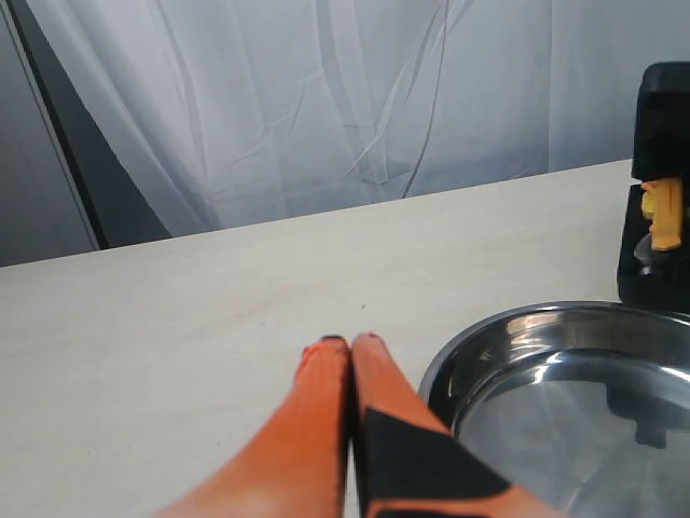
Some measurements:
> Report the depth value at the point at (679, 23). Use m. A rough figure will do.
That's 0.77 m.
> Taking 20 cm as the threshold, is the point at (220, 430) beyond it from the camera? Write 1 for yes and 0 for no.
1
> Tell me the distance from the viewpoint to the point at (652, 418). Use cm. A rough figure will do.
Close to 36 cm.
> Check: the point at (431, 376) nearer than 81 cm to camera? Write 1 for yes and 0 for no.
1
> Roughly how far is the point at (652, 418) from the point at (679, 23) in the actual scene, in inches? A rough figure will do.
~26 in
